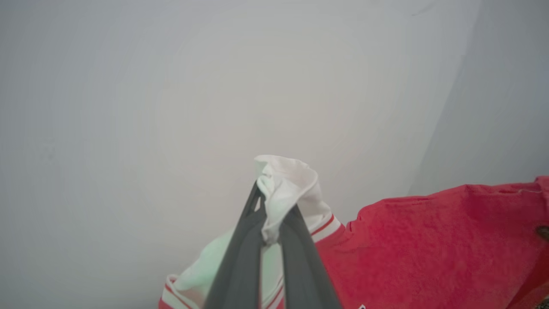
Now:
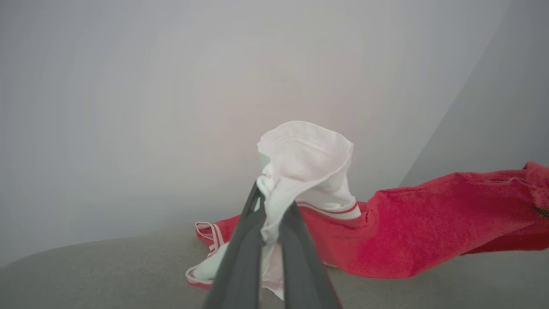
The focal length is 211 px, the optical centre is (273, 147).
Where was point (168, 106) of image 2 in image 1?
[153, 232]
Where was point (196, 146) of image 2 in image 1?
[172, 261]
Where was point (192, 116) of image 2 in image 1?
[172, 239]
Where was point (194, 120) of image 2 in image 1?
[173, 242]
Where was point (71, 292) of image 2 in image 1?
out of view
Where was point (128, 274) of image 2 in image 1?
out of view
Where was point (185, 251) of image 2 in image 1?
out of view
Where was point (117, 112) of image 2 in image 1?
[109, 239]
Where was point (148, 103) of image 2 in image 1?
[136, 231]
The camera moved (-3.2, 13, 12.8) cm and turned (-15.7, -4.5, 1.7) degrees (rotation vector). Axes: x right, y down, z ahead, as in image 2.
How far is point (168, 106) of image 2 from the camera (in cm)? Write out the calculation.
In image 1: (153, 232)
Lens distortion: small
With the camera's turn undone = (153, 232) rotated by (15.7, 4.5, -1.7) degrees = (183, 171)
Disparity in y = 171 - 106 = 65 px
Pixels from centre = 171 - 147 = 24 px
Depth = (focal length · move down - pixels from centre · move ahead) / disparity = (211 · 13 - 24 · 12.8) / 65 = (2743 - 307.2) / 65 = 2435.8 / 65 = 37.5 cm
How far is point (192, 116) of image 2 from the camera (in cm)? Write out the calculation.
In image 1: (172, 239)
Lens distortion: small
With the camera's turn undone = (172, 239) rotated by (15.7, 4.5, -1.7) degrees = (200, 177)
Disparity in y = 177 - 116 = 61 px
Pixels from centre = 177 - 147 = 30 px
Depth = (focal length · move down - pixels from centre · move ahead) / disparity = (211 · 13 - 30 · 12.8) / 61 = (2743 - 384) / 61 = 2359 / 61 = 38.7 cm
